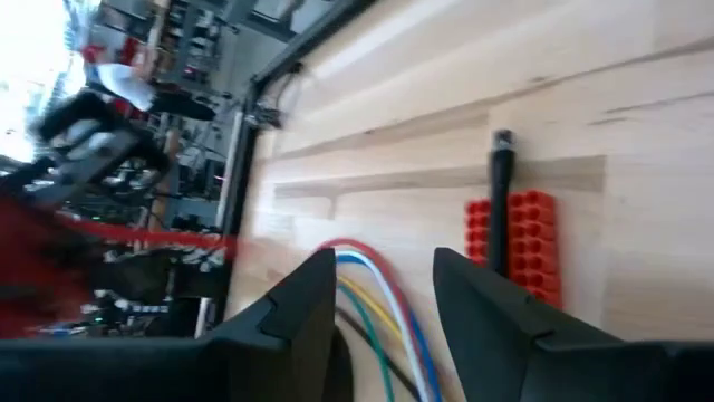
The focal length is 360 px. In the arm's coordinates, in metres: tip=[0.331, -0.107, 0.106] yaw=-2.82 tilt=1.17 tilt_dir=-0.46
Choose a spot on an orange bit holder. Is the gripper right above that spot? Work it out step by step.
Orange bit holder: pixel (533, 267)
Where the gripper would land: (585, 281)
Gap right in the picture: about -0.015 m
Gap up in the picture: about 0.007 m
Picture right, in the arm's axes = (cos(yaw), sin(yaw)) = (cos(-2.82), sin(-2.82)) = (-0.949, -0.316)
Picture up, in the arm's axes = (-sin(yaw), cos(yaw)) = (0.316, -0.949)
Move = gap right * picture right + gap up * picture up = -0.015 * (-0.949, -0.316) + 0.007 * (0.316, -0.949) = (0.016, -0.002) m
Target = tip + move = (0.331, -0.107) + (0.016, -0.002) = (0.347, -0.109) m
Distance to move = sqrt(0.016^2 + (-0.002)^2) = 0.016 m
Lined up (within 0.02 m)? 0.016 < 0.02, so yes
